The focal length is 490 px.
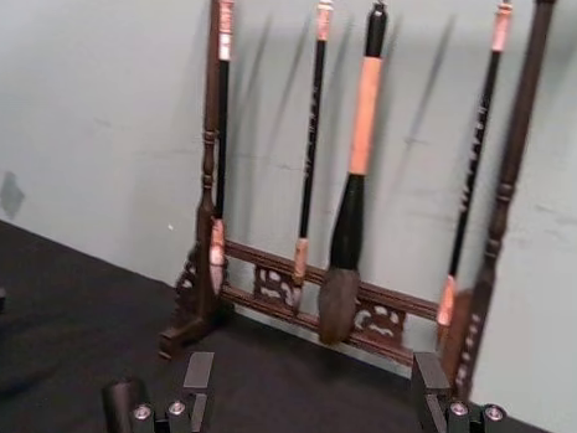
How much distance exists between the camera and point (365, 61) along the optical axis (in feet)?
1.09

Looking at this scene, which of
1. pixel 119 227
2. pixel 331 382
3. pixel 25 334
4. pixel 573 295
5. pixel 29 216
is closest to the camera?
pixel 573 295

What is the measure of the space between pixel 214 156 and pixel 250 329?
0.19 meters

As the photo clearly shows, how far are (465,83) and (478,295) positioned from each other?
15.9cm

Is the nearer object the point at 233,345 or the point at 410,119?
the point at 410,119

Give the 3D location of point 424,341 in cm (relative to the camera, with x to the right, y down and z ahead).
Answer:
(11.9, 10.9, 42.5)

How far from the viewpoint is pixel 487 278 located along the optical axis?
336mm

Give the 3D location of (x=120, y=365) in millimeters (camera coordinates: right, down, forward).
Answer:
(-150, 133, 437)

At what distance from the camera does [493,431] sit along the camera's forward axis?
130 millimetres

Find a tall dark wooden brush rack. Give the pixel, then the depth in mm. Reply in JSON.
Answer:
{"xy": [356, 313], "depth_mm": 399}

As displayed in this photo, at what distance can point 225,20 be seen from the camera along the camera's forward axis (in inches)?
14.86

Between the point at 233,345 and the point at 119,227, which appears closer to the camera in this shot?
the point at 233,345

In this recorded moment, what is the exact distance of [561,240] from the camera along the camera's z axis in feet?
1.18

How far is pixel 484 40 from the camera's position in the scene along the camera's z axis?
1.164 ft

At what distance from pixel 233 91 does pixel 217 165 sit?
0.10m

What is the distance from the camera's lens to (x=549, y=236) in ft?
1.19

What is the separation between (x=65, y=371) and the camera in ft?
1.39

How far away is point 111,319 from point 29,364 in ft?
0.31
